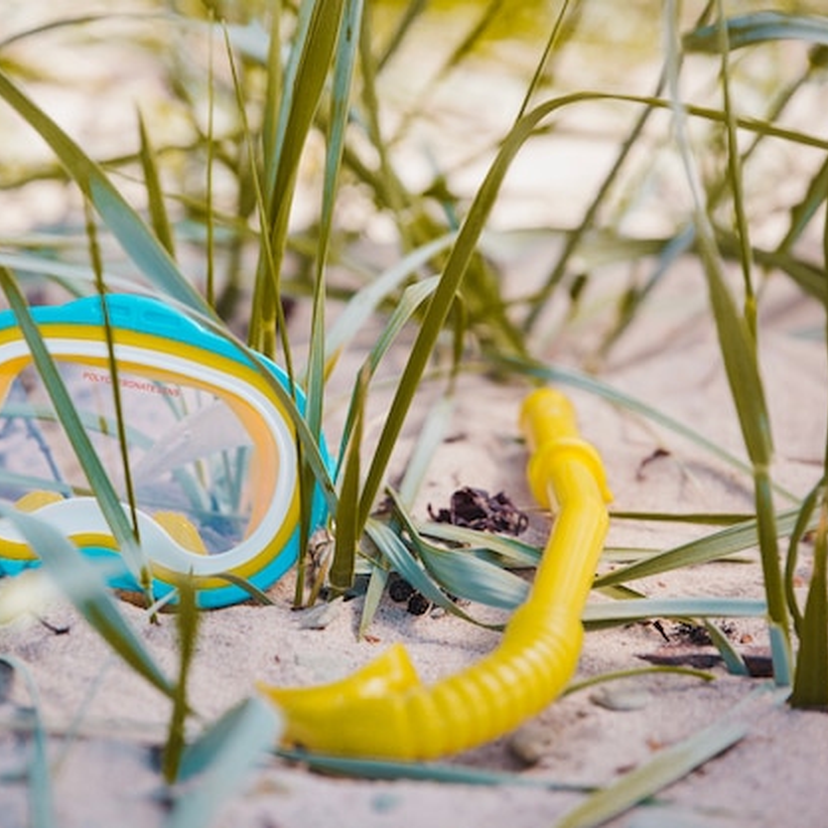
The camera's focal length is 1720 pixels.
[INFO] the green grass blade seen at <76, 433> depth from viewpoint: 56 centimeters
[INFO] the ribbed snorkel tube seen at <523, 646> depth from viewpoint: 52 centimeters
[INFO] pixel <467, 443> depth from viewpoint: 77 centimeters
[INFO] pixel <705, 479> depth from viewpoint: 75 centimeters
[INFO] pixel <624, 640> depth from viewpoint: 59 centimeters
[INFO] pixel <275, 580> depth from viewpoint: 61 centimeters
